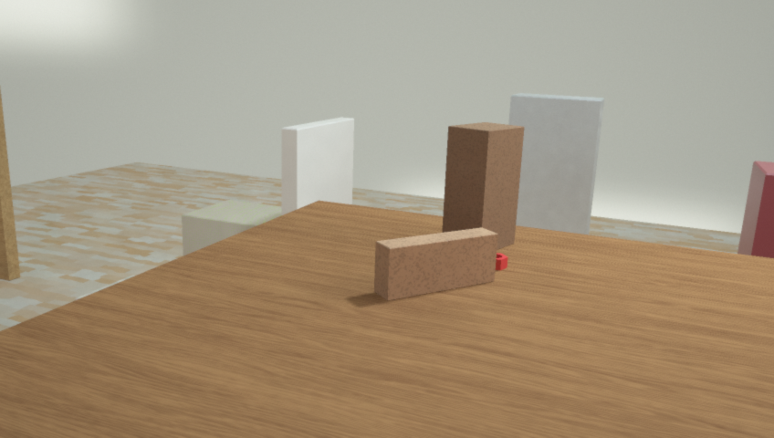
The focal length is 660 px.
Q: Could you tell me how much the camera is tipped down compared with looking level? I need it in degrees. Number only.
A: 14
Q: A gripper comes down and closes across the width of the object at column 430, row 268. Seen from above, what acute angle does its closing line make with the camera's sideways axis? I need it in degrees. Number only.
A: 59
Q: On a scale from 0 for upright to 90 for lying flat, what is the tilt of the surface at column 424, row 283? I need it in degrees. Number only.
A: 0
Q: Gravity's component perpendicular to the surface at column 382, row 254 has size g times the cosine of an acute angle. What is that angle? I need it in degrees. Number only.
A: 90
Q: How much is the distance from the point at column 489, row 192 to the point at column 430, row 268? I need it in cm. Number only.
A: 17
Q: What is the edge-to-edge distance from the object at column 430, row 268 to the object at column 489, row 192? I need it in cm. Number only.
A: 7
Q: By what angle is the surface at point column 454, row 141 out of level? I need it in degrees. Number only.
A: 90
